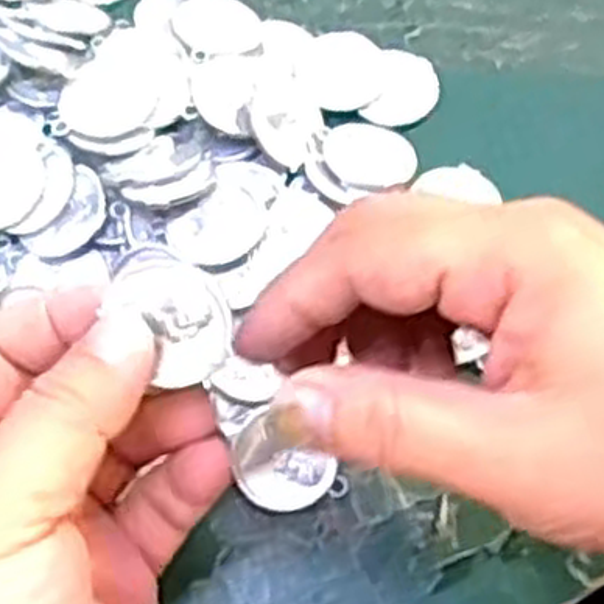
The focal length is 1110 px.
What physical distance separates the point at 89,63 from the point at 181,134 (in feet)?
0.12

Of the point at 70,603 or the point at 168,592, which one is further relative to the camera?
the point at 168,592

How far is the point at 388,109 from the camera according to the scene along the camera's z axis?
0.36m

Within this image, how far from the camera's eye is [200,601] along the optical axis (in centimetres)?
30.6

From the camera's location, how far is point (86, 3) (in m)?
0.37

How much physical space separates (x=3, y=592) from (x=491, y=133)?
0.725ft

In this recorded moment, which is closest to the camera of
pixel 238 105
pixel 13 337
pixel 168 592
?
pixel 13 337

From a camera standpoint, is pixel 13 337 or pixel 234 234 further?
pixel 234 234

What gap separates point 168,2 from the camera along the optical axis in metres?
0.37

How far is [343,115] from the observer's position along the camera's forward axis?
358mm

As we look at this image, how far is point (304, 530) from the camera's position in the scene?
1.027 ft

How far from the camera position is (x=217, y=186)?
0.33 meters

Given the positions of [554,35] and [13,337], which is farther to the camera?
[554,35]

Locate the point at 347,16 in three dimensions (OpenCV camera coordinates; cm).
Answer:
(1.6, -9.9, 37.9)

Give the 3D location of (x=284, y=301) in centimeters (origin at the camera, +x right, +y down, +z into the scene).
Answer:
(-0.4, 0.0, 24.8)

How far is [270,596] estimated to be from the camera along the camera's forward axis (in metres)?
0.31

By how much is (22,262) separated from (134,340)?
0.357 feet

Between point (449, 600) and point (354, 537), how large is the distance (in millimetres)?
30

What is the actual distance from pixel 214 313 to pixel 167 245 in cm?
8.5

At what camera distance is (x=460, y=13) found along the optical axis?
0.38m

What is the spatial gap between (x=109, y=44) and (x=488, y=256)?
18.0 cm

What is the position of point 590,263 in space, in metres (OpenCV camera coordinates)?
(0.058, -0.008, 0.223)

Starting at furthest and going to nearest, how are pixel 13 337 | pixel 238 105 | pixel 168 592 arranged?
pixel 238 105, pixel 168 592, pixel 13 337
